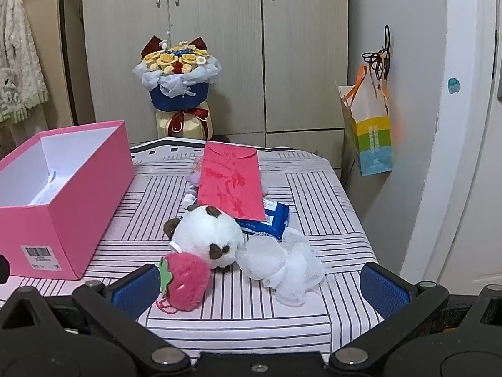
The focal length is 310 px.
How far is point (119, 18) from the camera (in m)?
0.96
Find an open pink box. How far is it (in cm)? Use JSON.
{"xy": [39, 215], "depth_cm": 27.2}
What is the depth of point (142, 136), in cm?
121.1
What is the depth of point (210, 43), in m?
1.07
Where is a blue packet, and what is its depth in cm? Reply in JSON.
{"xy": [272, 221], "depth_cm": 41.3}
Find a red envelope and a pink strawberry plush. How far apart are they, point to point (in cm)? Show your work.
Red envelope: pixel (231, 184), depth ≈ 44.1 cm
Pink strawberry plush: pixel (187, 282), depth ≈ 29.5 cm
Difference in the image plane ≈ 10.7 cm
Depth difference = 44.1 - 29.5 = 14.6 cm
Total distance = sqrt(difference in the image plane^2 + depth difference^2) = sqrt(10.7^2 + 14.6^2) = 18.1 cm
